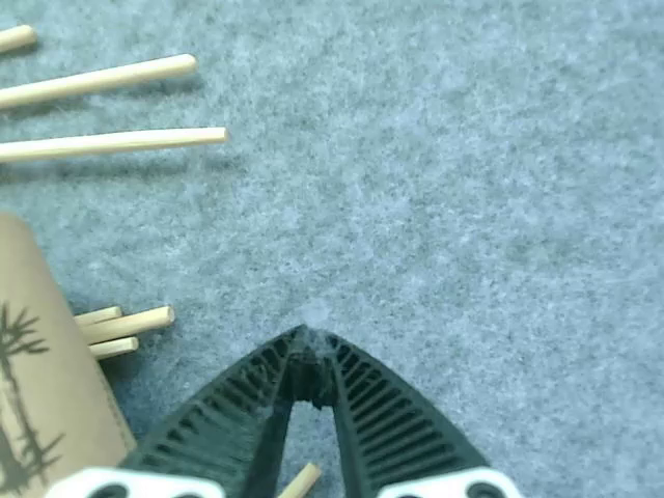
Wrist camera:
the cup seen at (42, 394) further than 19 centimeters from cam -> no
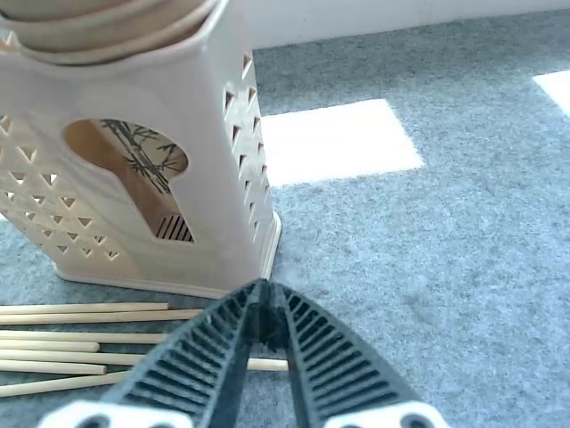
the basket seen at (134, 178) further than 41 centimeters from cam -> no
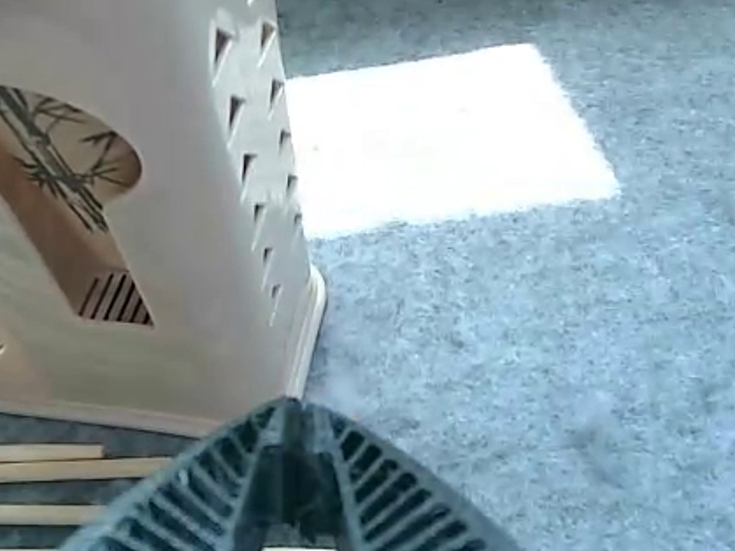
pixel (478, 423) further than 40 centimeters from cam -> no
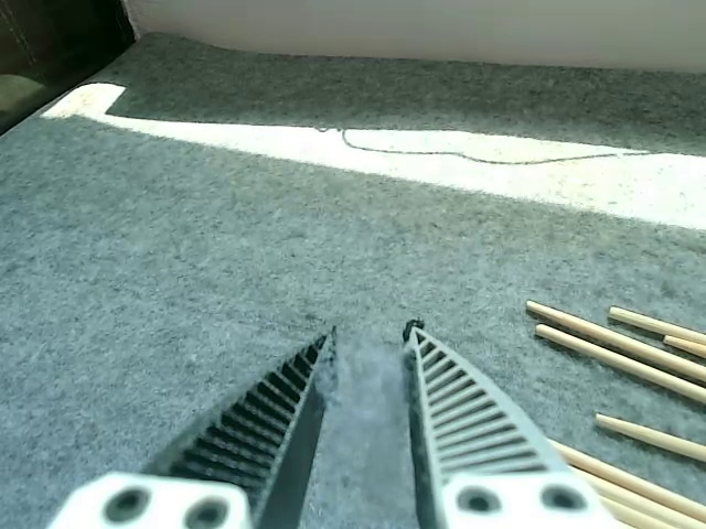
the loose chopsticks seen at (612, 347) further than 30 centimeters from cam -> no
